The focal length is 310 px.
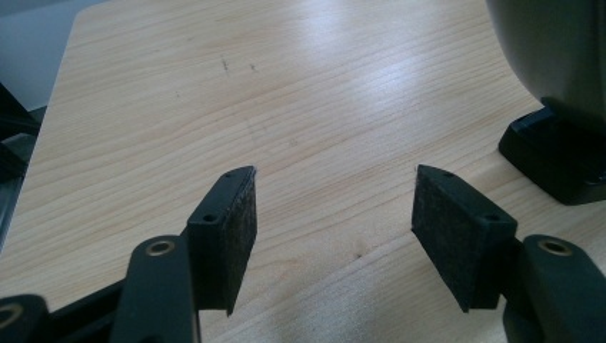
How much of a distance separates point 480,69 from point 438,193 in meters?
0.165

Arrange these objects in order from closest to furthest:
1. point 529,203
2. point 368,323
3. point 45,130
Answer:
point 368,323 → point 529,203 → point 45,130

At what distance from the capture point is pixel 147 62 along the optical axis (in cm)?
28.3

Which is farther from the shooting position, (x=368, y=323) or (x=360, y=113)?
(x=360, y=113)

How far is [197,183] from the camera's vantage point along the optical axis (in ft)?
0.568

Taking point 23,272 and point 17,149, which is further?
point 17,149

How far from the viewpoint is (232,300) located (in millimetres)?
77

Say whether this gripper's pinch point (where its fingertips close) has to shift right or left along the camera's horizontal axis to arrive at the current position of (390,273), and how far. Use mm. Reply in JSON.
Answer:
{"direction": "right", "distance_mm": 25}

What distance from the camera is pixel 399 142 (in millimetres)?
173

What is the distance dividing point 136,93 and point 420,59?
0.222 metres

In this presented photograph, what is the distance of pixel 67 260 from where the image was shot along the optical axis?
5.93 inches

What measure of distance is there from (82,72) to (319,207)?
0.277 metres

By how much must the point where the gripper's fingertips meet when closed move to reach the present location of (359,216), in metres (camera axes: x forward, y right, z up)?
(0.033, 0.016, -0.015)

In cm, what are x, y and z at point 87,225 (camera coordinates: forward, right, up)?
(16.4, -11.4, -2.9)

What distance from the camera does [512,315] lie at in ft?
0.216

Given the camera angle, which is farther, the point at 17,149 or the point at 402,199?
the point at 17,149

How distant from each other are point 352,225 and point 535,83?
0.086 metres

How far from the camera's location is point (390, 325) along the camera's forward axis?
113 mm

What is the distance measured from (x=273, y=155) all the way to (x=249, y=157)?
0.015 m

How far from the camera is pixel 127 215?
165mm

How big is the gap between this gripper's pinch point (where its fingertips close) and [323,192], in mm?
45

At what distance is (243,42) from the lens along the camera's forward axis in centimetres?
28.2

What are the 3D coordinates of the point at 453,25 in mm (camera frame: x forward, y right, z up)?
(252, 124, 119)

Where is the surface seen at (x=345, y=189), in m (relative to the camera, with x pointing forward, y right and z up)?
(0.157, 0.022, -0.010)

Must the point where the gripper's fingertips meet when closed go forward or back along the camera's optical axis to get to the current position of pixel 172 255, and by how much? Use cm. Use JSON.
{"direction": "back", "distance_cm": 4.8}

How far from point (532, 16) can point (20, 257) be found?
232mm

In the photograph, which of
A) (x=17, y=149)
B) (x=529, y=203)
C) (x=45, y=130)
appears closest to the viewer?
(x=529, y=203)
